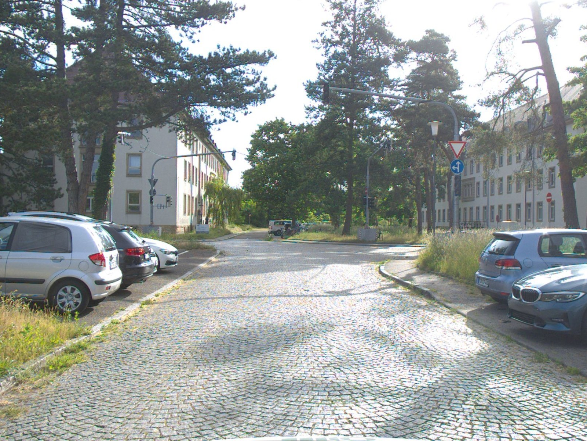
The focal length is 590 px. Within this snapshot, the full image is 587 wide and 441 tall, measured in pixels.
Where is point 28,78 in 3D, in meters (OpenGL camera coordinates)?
(-12.28, 6.27, -27.45)

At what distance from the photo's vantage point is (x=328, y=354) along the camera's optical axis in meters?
7.01

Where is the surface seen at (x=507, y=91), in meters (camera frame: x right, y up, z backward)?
(10.23, 5.85, -28.13)

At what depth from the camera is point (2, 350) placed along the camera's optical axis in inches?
257

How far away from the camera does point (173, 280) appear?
16.8m

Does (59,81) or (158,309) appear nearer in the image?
(158,309)

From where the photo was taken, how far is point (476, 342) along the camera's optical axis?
8.33 meters

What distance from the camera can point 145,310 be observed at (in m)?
11.2

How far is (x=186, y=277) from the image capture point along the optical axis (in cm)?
1794

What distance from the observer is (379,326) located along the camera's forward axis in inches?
359

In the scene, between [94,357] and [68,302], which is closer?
[94,357]

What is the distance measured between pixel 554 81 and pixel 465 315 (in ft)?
71.3

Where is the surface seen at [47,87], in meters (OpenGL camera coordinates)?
(-10.62, 5.46, -25.63)

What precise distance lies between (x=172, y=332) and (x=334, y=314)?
2825mm

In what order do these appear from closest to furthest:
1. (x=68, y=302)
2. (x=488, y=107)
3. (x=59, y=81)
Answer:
1. (x=68, y=302)
2. (x=488, y=107)
3. (x=59, y=81)

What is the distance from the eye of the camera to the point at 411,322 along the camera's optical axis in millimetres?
9717

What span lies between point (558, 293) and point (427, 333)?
186 cm

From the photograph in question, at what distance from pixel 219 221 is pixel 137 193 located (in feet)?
65.0

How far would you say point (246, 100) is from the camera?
30.4 m

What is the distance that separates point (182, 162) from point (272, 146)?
11.2 metres

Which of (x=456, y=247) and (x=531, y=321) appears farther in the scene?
(x=456, y=247)

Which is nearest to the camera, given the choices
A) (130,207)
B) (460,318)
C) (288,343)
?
(288,343)

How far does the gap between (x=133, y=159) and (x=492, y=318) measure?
5234 centimetres
